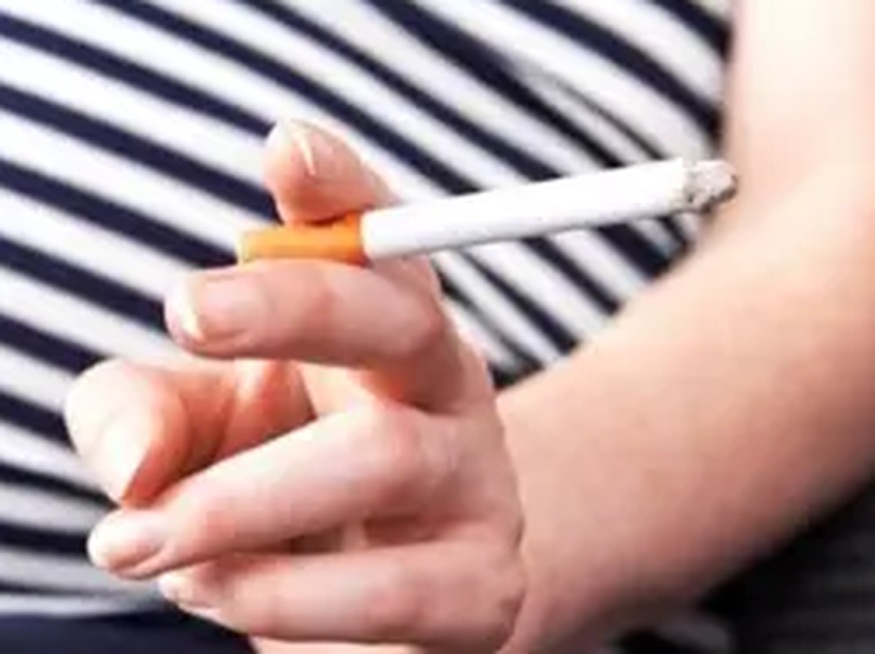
> Tell me how far into the scene the orange cigarette filter at [306, 243] sits, measured from the camera. No need to be exact.
Roughly 73 cm from the viewpoint.
